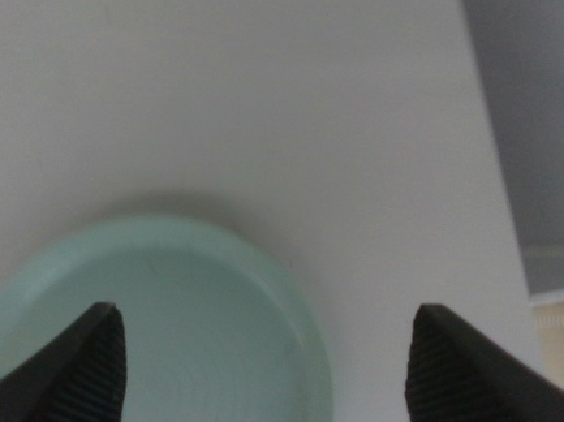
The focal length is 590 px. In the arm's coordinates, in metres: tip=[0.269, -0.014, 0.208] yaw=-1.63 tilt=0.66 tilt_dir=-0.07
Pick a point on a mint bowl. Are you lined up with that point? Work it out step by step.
Mint bowl: pixel (159, 331)
Spot straight below the gripper: (246, 363)
Offset right in the image ≈ -0.046 m
Offset up in the image ≈ 0.015 m
Image right, in the arm's axes = (cos(yaw), sin(yaw)) = (cos(-1.63), sin(-1.63)) = (-0.059, -0.998)
Image up, in the arm's axes = (-sin(yaw), cos(yaw)) = (0.998, -0.059)
Move = offset right × image right + offset up × image up = -0.046 × (-0.059, -0.998) + 0.015 × (0.998, -0.059) = (0.018, 0.045) m
Target = tip + move = (0.269, -0.014) + (0.018, 0.045) = (0.287, 0.031) m
Distance to move = √(0.018² + 0.045²) = 0.048 m
Lined up (within 0.02 m)? 0.048 ≥ 0.02, so no
